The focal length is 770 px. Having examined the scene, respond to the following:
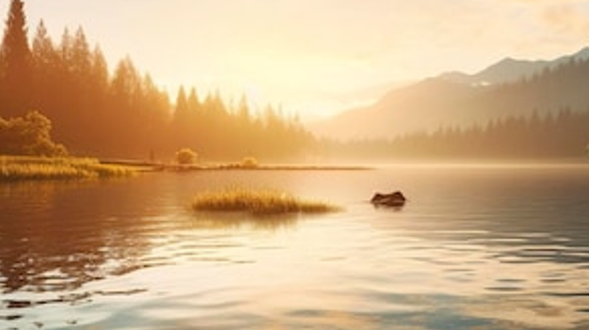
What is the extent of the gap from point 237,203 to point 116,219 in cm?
827

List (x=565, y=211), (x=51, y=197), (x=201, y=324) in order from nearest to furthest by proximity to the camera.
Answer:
(x=201, y=324)
(x=565, y=211)
(x=51, y=197)

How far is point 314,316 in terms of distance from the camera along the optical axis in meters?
17.0

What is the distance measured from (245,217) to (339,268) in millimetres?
19947

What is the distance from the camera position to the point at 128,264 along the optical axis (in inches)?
1018

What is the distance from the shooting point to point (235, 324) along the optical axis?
1650 centimetres

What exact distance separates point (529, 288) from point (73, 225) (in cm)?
2540

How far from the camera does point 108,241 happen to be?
32312mm

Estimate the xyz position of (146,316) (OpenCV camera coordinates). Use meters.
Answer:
(-3.06, 3.20, 17.55)

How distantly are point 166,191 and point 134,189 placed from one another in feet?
15.9

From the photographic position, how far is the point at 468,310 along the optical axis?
17047 mm

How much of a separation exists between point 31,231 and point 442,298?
2322cm

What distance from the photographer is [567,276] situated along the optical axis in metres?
21.4

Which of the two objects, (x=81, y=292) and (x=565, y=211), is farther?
(x=565, y=211)

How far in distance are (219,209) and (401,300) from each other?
2960cm

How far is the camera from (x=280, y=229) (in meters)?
36.6

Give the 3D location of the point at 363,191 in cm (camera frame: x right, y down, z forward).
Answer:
(655, 244, 7245)

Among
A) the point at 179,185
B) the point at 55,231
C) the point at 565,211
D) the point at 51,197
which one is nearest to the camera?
the point at 55,231

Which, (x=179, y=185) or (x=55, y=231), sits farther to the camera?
(x=179, y=185)

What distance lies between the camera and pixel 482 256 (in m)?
26.2

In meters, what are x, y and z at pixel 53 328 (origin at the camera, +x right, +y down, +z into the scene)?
(-4.63, 3.18, 16.51)

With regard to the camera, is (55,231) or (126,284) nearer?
(126,284)

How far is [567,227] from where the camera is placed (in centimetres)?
3520
